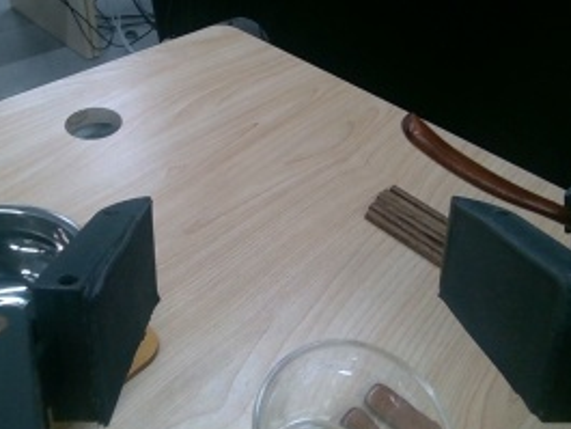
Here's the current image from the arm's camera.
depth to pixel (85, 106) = 42.3 cm
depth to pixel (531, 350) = 8.2 cm
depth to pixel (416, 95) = 125.1 cm
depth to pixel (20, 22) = 171.7 cm
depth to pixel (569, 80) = 97.6 cm
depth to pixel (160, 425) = 24.0 cm
